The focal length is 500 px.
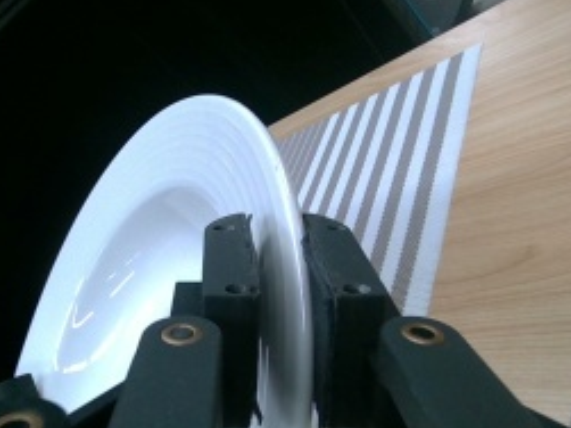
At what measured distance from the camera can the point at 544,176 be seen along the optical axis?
0.264 meters

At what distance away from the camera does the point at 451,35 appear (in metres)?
0.425

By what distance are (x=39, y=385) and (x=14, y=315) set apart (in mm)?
987

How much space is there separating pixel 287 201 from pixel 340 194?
0.950ft

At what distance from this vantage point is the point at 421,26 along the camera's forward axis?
1.452 metres

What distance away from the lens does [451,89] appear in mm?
374

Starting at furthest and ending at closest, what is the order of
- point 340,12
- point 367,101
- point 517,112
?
point 340,12 → point 367,101 → point 517,112

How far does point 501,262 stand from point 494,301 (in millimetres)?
22

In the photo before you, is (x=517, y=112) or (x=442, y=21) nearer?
(x=517, y=112)

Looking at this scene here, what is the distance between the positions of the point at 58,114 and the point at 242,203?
113.5 centimetres

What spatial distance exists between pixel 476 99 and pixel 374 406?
312mm

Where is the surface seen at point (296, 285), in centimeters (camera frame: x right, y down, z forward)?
(0.2, 1.3, 8.8)

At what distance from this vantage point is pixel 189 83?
1.328 metres

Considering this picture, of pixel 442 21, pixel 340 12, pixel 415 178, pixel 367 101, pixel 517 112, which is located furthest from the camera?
pixel 442 21

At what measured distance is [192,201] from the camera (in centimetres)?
17.8

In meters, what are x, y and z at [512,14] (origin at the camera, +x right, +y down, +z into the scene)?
(0.163, -0.144, 0.379)

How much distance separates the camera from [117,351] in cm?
20.9

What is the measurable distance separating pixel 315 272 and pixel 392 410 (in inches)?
1.00

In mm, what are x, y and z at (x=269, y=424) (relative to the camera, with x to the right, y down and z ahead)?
(-3, 36, 83)

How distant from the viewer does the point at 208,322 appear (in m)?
0.074

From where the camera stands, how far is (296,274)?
0.089 metres

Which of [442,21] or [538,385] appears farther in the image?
[442,21]

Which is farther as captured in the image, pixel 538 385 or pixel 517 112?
pixel 517 112
